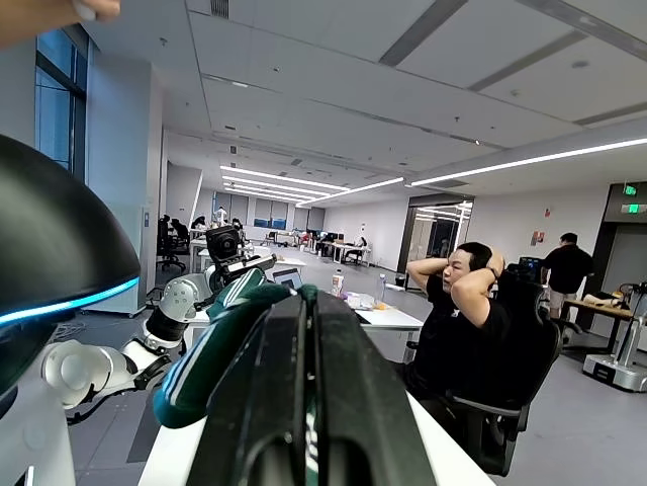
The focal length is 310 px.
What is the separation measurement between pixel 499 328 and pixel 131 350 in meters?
1.07

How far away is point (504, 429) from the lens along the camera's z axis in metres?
1.02

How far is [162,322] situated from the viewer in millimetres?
494

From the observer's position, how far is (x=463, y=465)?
0.63m

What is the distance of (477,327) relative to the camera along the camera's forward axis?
1063 mm

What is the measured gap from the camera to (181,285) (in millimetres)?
479

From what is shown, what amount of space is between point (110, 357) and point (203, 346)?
1.456ft

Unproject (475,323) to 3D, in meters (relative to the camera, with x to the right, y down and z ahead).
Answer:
(0.529, 0.206, 1.054)

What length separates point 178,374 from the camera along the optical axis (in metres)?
0.10

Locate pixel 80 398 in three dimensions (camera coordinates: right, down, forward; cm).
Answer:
(-30.5, 17.0, 38.6)

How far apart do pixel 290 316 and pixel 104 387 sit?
1.568ft

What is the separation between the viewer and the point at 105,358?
1.397ft

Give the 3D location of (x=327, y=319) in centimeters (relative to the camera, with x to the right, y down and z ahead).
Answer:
(0.1, 1.4, 7.6)

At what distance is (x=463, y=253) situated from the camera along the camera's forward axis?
1.16 meters

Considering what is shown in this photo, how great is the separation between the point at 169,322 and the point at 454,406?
0.94 meters

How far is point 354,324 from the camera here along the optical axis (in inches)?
3.01
